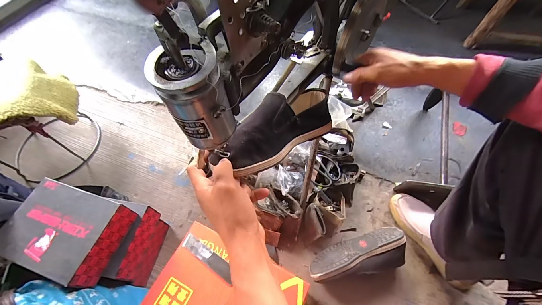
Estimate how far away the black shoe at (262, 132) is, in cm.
40.3
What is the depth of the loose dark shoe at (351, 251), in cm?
64.0
